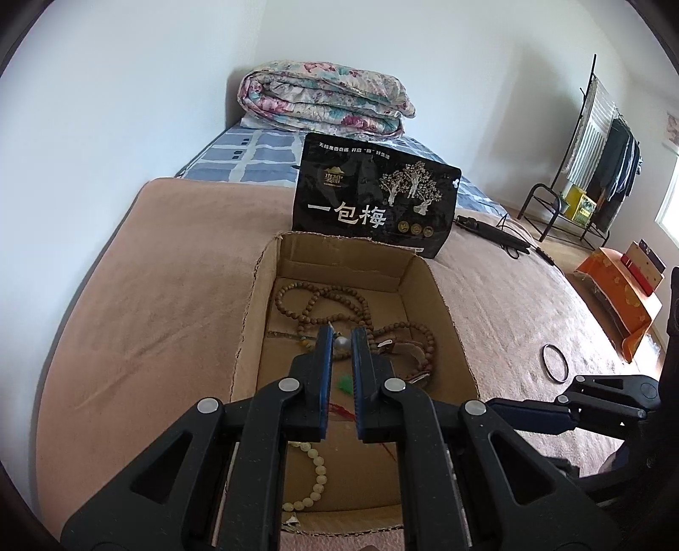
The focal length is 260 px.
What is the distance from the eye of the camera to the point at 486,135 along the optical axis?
1532mm

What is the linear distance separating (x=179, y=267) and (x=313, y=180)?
8.09 inches

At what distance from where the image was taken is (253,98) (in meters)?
0.814

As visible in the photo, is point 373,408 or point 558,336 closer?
point 373,408

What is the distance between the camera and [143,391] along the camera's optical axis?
0.528 feet

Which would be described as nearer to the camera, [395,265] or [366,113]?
[395,265]

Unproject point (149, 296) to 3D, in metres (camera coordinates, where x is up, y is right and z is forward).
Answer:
(-0.032, -0.215, 0.236)

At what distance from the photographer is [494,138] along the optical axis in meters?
1.553

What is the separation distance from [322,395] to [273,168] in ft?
2.021

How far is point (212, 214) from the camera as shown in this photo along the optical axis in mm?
379

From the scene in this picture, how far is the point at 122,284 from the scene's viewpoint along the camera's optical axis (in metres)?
0.233

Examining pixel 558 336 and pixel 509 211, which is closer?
pixel 558 336

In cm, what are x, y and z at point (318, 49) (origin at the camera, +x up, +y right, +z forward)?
(120.6, -12.3, 107.5)

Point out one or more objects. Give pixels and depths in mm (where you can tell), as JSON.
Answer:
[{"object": "clothes rack", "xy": [594, 157]}, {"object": "small silver bead", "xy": [342, 344], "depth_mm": 244}, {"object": "open cardboard box", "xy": [251, 305], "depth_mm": 193}, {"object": "black snack bag", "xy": [374, 199], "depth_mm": 356}, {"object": "brown wooden bead necklace", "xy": [323, 301]}, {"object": "orange box", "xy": [624, 297]}]

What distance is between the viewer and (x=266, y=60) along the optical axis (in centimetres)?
106.8

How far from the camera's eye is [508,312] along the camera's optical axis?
0.347 meters

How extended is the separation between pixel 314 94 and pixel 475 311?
97.3cm

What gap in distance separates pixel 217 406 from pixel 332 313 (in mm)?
212
